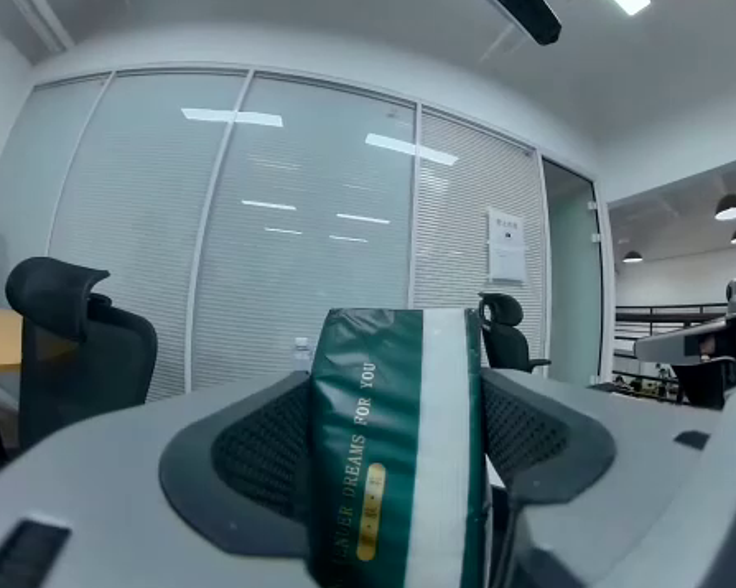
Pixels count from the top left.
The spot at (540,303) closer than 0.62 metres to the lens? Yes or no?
no
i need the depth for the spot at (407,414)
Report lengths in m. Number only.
0.081
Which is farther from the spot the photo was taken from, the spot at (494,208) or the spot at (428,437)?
spot at (494,208)
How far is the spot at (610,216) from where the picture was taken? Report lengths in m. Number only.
2.025
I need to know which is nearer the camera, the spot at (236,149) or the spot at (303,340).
spot at (303,340)
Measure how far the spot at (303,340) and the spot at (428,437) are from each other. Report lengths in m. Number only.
0.647
